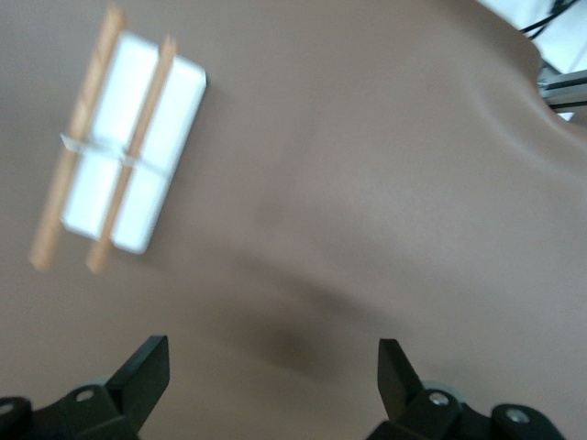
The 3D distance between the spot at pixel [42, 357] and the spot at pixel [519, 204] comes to 71.7cm.
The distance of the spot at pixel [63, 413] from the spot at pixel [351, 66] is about 46.5cm.
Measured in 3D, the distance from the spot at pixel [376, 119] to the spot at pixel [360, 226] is 14.9cm.
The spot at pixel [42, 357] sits 47.7cm from the camera.
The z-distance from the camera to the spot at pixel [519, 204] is 53.5cm.
